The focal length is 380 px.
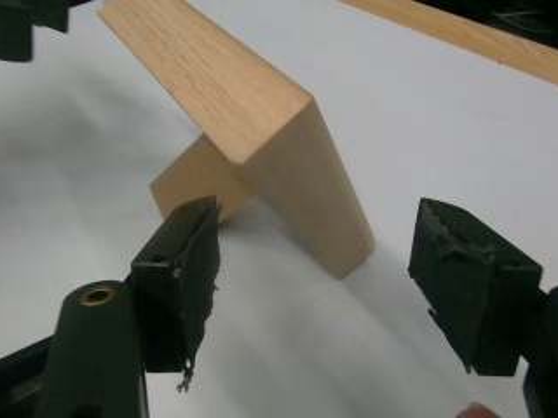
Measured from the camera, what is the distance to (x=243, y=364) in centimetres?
17.2

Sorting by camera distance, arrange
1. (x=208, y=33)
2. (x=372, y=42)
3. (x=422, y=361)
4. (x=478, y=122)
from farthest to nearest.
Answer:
(x=372, y=42), (x=478, y=122), (x=422, y=361), (x=208, y=33)

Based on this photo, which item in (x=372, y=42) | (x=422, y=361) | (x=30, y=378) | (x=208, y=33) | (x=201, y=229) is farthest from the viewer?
(x=372, y=42)

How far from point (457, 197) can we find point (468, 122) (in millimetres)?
76

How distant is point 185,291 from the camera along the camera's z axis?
0.072 m

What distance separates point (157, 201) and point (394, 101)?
0.633 feet

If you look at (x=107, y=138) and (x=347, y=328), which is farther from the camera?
(x=107, y=138)

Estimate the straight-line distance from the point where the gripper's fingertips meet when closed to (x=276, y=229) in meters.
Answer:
0.108

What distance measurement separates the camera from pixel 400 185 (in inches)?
9.35

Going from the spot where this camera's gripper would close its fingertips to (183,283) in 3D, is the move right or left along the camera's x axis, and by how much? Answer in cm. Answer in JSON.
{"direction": "left", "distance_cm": 2.6}

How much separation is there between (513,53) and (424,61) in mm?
113

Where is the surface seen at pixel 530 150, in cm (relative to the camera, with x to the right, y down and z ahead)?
(16.9, -3.9, 25.2)

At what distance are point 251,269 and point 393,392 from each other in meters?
0.089

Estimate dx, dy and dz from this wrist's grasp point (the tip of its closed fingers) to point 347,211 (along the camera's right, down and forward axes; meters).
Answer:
(0.019, -0.005, 0.041)

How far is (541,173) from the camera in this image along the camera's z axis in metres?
0.238

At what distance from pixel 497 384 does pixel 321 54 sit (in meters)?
0.286

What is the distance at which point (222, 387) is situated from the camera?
0.547 feet

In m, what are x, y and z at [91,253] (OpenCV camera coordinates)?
(-0.107, 0.025, 0.216)

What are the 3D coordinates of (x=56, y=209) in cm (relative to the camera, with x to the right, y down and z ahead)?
(-14.0, 0.1, 23.8)

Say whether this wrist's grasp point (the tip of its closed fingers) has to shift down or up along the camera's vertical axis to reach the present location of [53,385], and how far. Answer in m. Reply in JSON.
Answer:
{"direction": "down", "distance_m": 0.016}

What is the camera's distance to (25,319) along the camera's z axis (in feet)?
0.628

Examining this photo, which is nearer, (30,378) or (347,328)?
(30,378)

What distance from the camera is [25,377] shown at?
6.0cm

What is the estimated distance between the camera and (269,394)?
0.539ft

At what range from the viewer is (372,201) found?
23.0 cm
